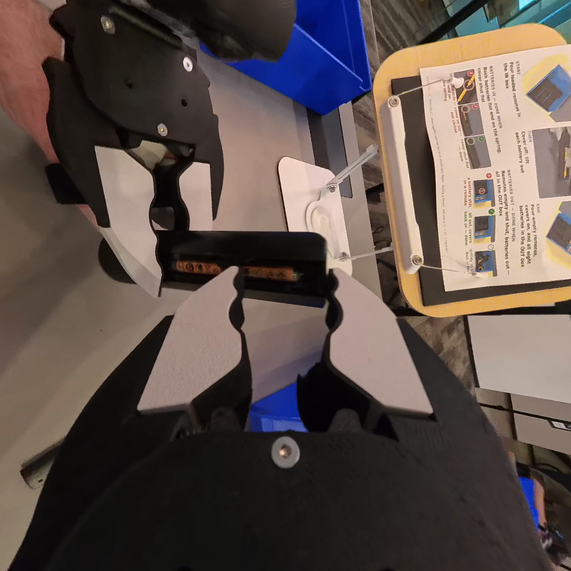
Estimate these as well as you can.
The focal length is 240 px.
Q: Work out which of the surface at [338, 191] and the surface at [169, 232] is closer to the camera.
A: the surface at [169, 232]
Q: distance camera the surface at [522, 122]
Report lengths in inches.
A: 11.3 inches
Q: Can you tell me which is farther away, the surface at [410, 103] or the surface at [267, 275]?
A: the surface at [410, 103]
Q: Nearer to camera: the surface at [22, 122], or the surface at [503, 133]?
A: the surface at [22, 122]
